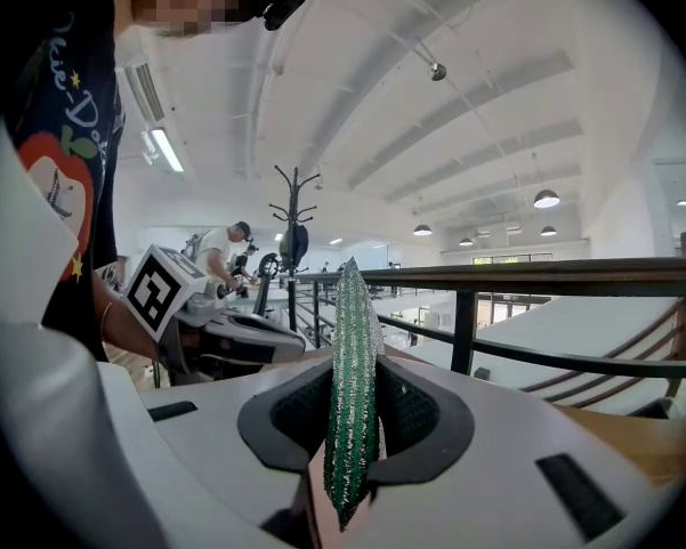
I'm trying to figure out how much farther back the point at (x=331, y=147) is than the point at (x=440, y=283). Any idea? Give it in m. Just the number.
2.50
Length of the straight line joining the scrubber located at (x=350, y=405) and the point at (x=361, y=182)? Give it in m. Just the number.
4.89
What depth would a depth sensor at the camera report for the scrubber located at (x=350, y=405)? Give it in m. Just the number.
0.07
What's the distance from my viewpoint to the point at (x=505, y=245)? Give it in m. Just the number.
4.08
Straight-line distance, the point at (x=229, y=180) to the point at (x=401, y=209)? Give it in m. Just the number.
5.00
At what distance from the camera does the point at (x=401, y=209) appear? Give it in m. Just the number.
5.23
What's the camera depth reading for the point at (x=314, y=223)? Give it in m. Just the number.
4.43
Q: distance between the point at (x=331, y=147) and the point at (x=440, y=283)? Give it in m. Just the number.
3.63
